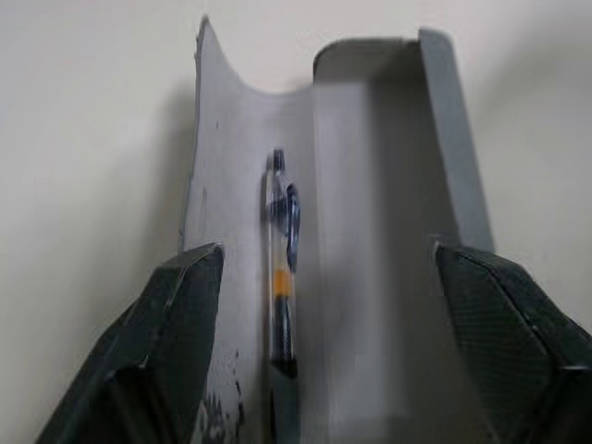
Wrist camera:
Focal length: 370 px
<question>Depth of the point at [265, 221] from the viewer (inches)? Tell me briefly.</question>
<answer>That's 6.1 in.</answer>
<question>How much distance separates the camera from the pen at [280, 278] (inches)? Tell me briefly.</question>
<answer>It's roughly 5.6 in from the lens.</answer>
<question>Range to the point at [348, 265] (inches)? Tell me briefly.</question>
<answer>5.8 in from the camera.</answer>
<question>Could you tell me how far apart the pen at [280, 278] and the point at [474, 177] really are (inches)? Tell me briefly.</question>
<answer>Looks like 3.1 in.</answer>
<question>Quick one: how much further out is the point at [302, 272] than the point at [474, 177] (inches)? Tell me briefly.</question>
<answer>It's 0.9 in farther away.</answer>
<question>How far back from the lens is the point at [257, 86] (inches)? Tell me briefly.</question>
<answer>I'd say 7.4 in.</answer>
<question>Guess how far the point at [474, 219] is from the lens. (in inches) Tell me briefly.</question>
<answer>Maybe 4.7 in.</answer>
